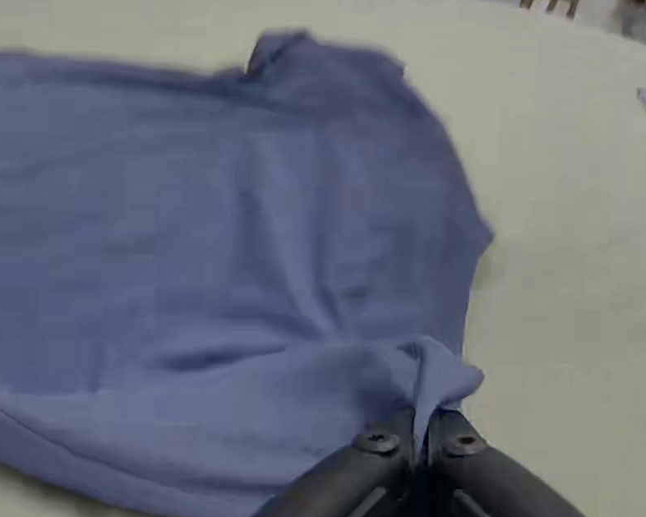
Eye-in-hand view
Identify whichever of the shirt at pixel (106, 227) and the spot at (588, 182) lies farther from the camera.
spot at (588, 182)
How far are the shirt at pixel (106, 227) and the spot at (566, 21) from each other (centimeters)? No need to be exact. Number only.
106
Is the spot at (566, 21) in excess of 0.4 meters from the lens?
yep
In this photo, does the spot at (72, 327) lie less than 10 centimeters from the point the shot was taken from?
nope
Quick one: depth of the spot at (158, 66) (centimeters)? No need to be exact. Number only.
49
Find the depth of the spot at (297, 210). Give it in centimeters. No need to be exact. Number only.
33
